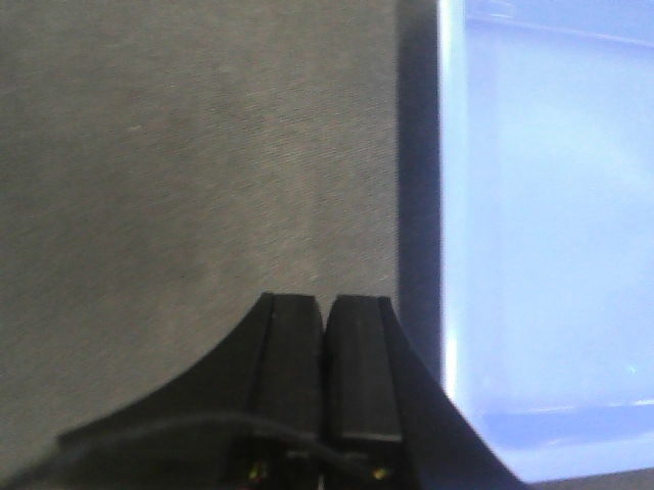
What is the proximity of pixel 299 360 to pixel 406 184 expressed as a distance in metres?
0.227

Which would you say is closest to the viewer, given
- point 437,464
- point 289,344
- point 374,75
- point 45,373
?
point 437,464

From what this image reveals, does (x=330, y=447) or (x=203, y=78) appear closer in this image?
(x=330, y=447)

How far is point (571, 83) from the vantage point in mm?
328

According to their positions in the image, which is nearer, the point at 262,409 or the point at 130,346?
the point at 262,409

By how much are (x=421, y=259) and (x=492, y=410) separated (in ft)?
0.307

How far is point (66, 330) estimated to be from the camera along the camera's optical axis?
24.8 centimetres

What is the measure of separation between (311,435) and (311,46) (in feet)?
0.876

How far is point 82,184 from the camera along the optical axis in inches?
10.23

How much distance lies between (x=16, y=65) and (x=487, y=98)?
26.5 centimetres

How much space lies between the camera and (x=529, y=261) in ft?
1.004

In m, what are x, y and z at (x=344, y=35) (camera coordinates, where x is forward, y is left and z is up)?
(0.306, -0.018, 0.113)

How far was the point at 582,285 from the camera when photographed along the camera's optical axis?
0.313 m

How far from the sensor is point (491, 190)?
0.306 metres

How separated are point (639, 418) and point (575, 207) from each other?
12.6 centimetres

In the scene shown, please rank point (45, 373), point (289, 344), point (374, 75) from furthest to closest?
point (374, 75)
point (45, 373)
point (289, 344)

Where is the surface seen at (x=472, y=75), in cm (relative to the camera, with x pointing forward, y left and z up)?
(31.1, -9.7, 9.1)

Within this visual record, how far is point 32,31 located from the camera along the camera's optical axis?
265 millimetres

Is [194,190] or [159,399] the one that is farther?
[194,190]

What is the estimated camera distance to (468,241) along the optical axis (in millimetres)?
298

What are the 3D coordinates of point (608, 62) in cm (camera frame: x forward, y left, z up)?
(33.9, -19.5, 10.6)

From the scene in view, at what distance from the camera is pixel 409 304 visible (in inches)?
11.36
